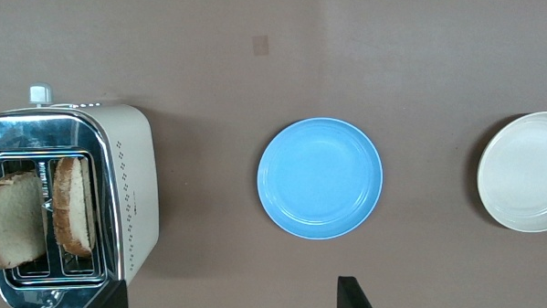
Q1. To approach the toaster from its side facing toward the gripper, should you come in from the right or left, in the camera's view?
A1. right

Q2. Rotating the image by a half turn, which half holds the toaster, left or right?
A2. right

